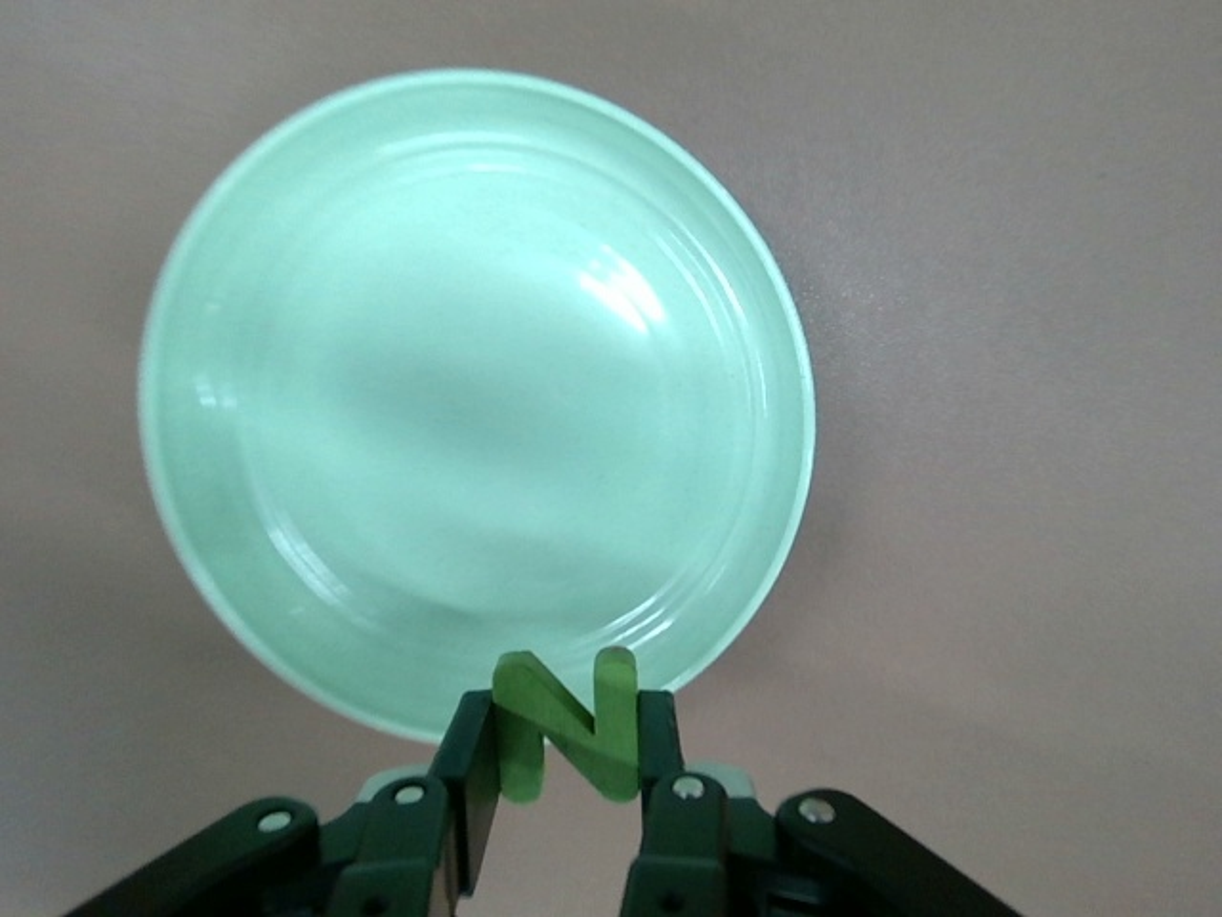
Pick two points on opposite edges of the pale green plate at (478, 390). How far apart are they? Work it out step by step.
Actual size: about 19.5 cm
Edges: (147, 464), (799, 325)
Apparent size = sqrt((799 - 147)^2 + (464 - 325)^2) = 667 px
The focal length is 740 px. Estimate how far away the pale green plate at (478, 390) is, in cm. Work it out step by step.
Depth = focal length * actual size / apparent size = 740 * 19.5 / 667 = 21.6 cm
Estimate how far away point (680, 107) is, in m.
0.219
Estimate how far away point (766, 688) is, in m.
0.249
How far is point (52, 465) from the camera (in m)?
0.248
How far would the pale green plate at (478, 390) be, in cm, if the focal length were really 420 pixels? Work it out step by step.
Depth = focal length * actual size / apparent size = 420 * 19.5 / 667 = 12.3 cm
